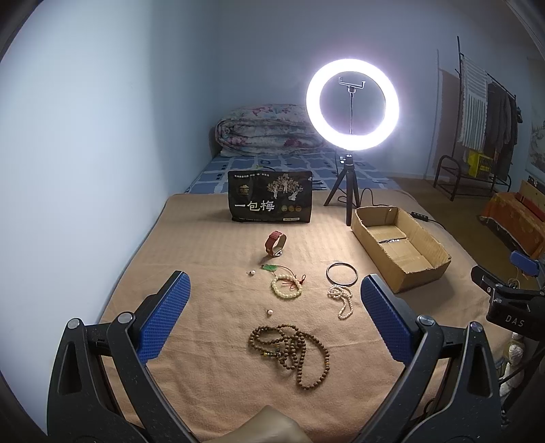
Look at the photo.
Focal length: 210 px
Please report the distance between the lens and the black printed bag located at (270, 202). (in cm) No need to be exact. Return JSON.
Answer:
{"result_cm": 59}
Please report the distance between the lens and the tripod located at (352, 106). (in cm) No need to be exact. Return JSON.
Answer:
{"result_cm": 49}
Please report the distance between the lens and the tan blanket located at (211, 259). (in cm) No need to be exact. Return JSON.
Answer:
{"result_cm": 47}
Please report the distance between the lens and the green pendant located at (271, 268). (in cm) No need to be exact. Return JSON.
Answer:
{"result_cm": 45}
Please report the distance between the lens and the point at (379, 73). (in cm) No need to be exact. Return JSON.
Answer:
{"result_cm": 41}
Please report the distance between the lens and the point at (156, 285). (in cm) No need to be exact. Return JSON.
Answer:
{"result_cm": 39}
